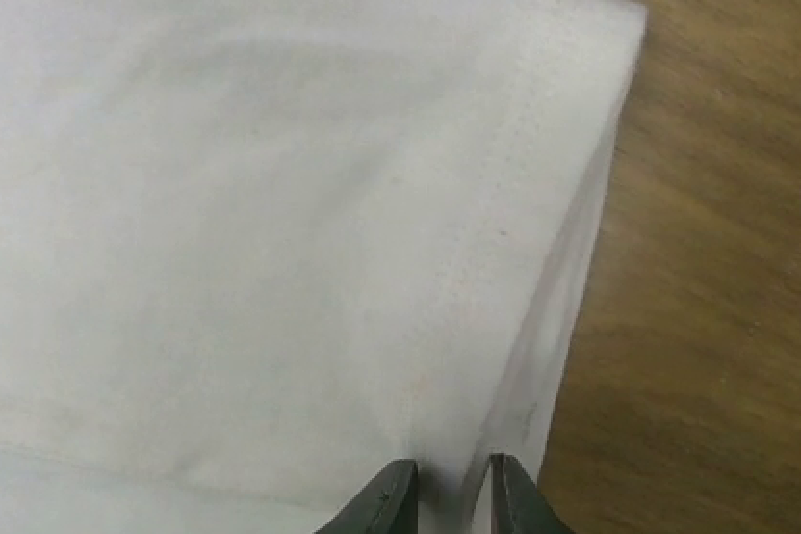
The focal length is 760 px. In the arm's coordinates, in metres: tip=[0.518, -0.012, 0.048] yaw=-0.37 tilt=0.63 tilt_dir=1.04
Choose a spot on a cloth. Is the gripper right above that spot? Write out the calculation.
Cloth: pixel (233, 187)
Where the gripper would land: (449, 460)
Gap right in the image ≈ -0.037 m
Gap up in the image ≈ 0.055 m
Image right, in the arm's axes = (cos(yaw), sin(yaw)) = (cos(-0.37), sin(-0.37)) = (0.932, -0.362)
Image up, in the arm's axes = (-sin(yaw), cos(yaw)) = (0.362, 0.932)
Move = gap right * image right + gap up * image up = -0.037 * (0.932, -0.362) + 0.055 * (0.362, 0.932) = (-0.015, 0.065) m
New position = tip + move = (0.518, -0.012) + (-0.015, 0.065) = (0.503, 0.053) m
Distance to move = sqrt((-0.015)^2 + 0.065^2) = 0.067 m
Lined up (within 0.02 m)? 0.067 >= 0.02, so no
